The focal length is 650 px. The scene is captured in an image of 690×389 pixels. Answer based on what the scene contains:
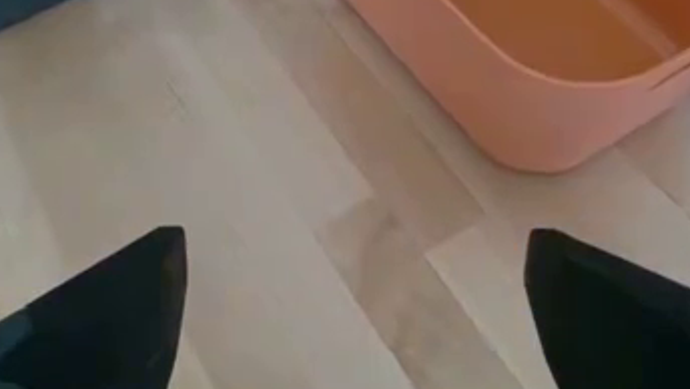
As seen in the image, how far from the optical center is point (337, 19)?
0.46 metres

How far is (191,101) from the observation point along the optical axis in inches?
17.00

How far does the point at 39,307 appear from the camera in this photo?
7.7cm

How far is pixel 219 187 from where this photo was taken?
0.40 m

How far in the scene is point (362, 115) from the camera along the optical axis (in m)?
0.42

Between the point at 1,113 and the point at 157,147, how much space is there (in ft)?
0.41

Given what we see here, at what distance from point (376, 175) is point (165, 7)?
0.705 feet

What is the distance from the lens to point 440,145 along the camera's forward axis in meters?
0.41

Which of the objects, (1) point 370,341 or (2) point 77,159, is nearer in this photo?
(1) point 370,341

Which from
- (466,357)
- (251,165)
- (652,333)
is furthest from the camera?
(251,165)

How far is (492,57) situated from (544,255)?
0.707 feet

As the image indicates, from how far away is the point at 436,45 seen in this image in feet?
1.17

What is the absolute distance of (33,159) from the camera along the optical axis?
1.359 ft

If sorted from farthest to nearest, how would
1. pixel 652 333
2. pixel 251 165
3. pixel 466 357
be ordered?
pixel 251 165 > pixel 466 357 > pixel 652 333

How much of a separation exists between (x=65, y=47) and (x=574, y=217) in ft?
1.21

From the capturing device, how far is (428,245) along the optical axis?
37.8 centimetres

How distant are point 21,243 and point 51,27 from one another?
0.590 feet

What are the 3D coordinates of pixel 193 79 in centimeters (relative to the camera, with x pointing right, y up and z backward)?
(-10.6, 8.1, -44.0)

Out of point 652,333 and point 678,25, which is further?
point 678,25

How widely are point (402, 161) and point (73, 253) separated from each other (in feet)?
0.69

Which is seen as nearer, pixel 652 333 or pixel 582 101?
pixel 652 333

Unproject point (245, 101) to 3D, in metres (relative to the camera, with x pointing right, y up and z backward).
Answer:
(-0.068, 0.063, -0.430)

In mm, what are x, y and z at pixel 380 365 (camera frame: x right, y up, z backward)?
(17, -90, -347)
